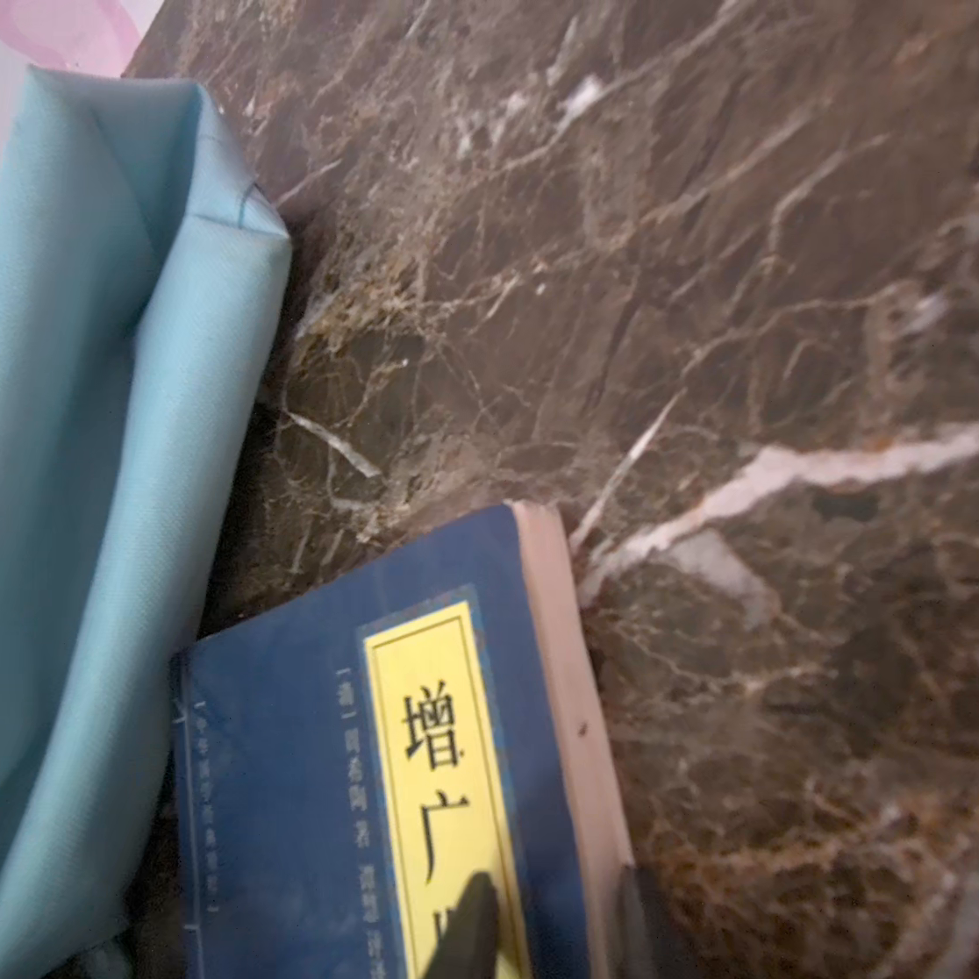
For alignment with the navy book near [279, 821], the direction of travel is left.
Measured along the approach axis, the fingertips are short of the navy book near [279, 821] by 26 mm.
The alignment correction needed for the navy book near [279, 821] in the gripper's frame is 57 mm left and 22 mm down.
